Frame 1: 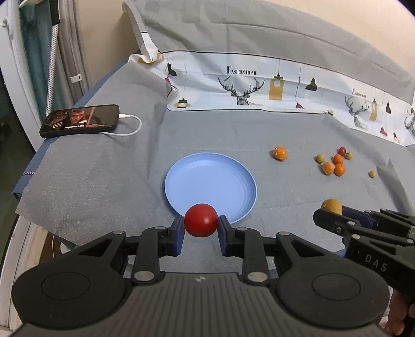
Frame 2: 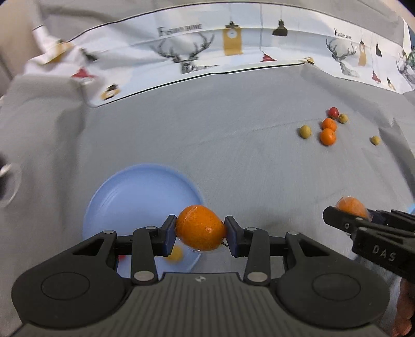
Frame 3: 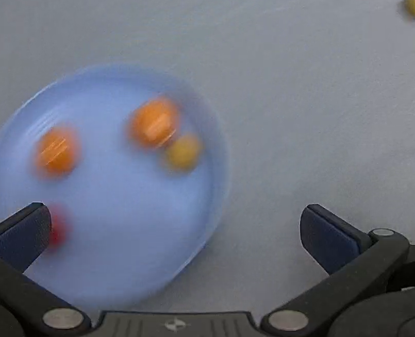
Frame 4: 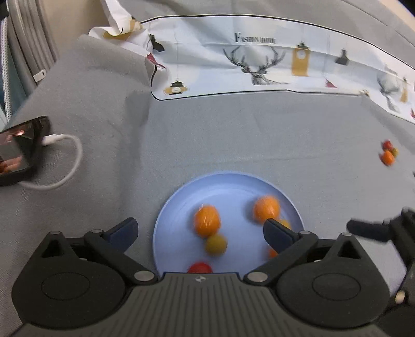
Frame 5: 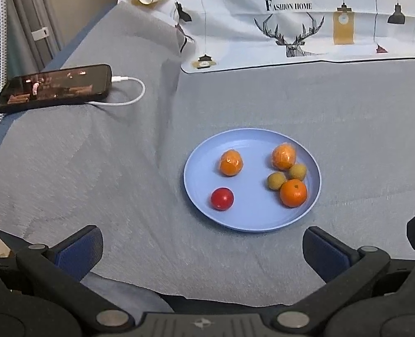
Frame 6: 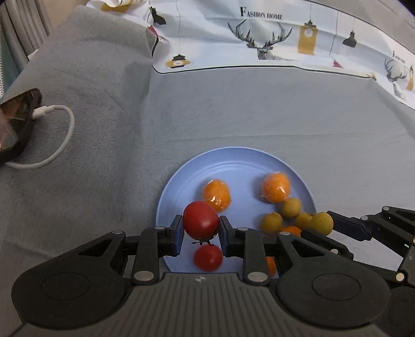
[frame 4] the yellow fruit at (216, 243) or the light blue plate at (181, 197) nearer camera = yellow fruit
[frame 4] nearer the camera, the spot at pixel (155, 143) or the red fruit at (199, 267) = red fruit at (199, 267)
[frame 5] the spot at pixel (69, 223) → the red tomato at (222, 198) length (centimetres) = 20.8
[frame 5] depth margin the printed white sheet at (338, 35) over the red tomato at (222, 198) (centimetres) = 32.6
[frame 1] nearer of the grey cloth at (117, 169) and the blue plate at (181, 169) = grey cloth
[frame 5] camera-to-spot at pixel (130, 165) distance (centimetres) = 38.3
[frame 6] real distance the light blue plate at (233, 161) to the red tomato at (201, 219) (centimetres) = 14.1
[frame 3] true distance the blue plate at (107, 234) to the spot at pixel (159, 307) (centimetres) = 6.9
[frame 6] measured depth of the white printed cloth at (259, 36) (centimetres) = 43.1
